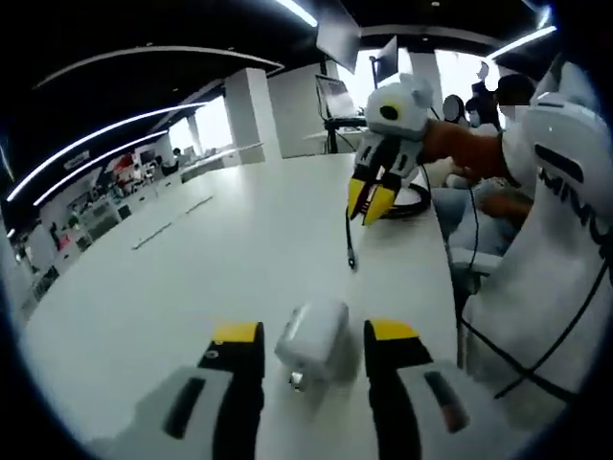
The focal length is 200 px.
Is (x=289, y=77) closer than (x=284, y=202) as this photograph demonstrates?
No

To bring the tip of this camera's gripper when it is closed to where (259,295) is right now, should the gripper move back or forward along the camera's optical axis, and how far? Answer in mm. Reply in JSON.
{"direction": "forward", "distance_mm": 68}

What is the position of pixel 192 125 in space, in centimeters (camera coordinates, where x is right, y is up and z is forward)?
(-389.1, 340.2, 516.4)

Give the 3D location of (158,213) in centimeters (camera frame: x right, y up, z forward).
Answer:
(-54.3, 5.5, 57.1)

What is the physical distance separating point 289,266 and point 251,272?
0.046 meters

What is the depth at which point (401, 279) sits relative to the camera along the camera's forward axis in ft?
0.570

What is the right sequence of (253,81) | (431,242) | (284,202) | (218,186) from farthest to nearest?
1. (253,81)
2. (218,186)
3. (284,202)
4. (431,242)

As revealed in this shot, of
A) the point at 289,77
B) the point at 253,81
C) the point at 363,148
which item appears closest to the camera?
the point at 363,148

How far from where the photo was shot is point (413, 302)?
14.8 cm

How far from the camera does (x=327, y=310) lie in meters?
0.119

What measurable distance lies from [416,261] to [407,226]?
6.9 cm

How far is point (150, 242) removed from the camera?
0.366m

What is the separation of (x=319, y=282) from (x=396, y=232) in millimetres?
119

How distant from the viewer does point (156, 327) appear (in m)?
0.163

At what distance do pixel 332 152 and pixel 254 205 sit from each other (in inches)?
29.10

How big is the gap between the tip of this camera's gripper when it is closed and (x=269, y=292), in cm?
8.0

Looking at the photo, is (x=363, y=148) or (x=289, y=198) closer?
(x=363, y=148)

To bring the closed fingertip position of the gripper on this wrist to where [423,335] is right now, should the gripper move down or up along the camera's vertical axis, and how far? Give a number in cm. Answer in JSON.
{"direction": "down", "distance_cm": 3.0}

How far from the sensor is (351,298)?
0.169 metres

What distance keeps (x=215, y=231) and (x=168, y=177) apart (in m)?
2.704

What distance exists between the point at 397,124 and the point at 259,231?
248 mm

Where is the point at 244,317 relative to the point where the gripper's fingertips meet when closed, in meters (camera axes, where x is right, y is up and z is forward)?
(-0.059, -0.033, 0.045)

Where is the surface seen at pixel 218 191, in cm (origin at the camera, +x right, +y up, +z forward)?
(-29.4, 12.0, 59.5)

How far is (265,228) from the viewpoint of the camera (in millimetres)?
314

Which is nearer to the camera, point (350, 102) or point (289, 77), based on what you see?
point (350, 102)

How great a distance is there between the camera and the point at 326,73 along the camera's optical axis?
2.623 ft

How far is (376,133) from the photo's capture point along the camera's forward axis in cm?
23.8
